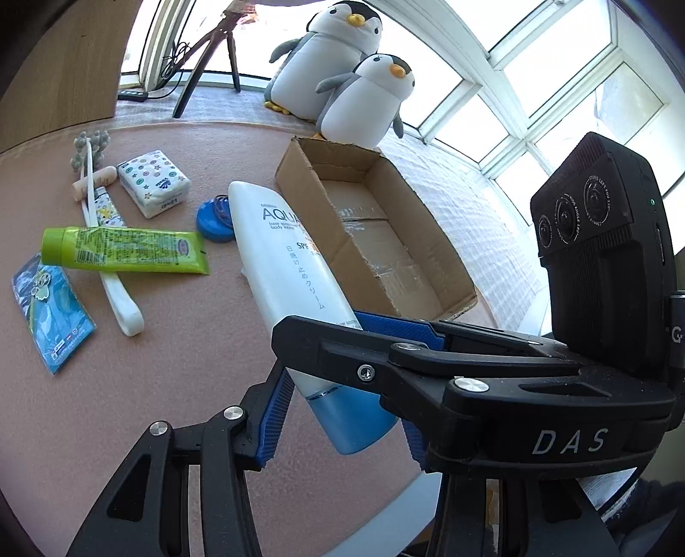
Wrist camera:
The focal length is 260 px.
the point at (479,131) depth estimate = 99.4 centimeters
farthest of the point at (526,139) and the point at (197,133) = the point at (526,139)
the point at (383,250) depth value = 34.3 centimeters
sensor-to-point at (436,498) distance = 20.3 centimeters
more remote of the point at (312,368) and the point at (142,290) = the point at (142,290)
